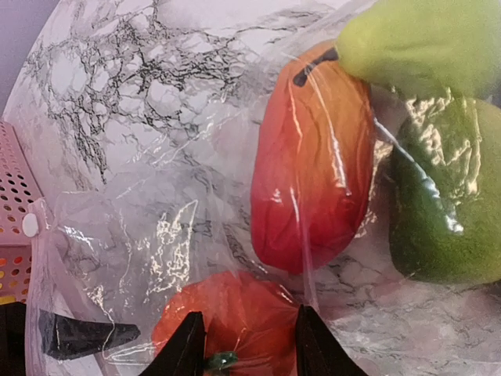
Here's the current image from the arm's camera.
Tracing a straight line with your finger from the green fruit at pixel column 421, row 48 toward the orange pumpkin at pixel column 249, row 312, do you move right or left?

left

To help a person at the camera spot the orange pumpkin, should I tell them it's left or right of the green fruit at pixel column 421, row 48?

left

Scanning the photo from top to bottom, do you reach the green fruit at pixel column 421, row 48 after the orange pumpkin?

no

